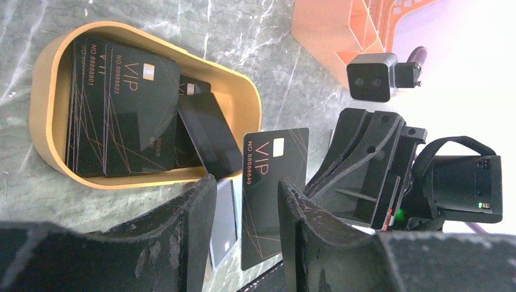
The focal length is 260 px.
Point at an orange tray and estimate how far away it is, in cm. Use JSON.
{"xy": [42, 91], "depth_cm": 13.8}
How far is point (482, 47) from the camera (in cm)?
64.1
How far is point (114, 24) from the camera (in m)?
0.152
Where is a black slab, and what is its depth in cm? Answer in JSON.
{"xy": [210, 137], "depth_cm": 25.1}
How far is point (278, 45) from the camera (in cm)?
37.6
